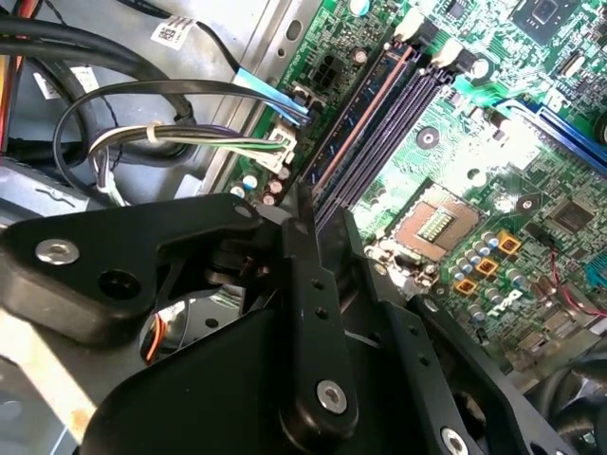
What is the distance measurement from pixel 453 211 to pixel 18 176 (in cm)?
21.8

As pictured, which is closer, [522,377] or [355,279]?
[355,279]

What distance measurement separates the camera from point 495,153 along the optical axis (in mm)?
201

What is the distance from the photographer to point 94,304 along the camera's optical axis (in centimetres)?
6.1

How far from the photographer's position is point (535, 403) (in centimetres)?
21.8

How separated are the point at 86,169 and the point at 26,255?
150 millimetres

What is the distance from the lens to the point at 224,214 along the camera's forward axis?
0.341ft

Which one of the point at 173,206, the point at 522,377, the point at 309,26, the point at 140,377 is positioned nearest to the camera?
the point at 140,377

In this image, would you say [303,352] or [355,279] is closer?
[303,352]

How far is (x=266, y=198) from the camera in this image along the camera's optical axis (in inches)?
7.82

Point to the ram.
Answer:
(357, 142)

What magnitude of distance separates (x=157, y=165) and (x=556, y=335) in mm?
285

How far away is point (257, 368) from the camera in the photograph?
70 mm

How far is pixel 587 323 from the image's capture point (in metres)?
0.226

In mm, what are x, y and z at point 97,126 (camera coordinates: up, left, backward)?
(49, 100, -182)

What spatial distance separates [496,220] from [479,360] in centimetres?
14.7

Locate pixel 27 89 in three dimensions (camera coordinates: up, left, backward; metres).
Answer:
(0.067, 0.134, -0.181)

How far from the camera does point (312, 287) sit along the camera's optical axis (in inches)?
3.50
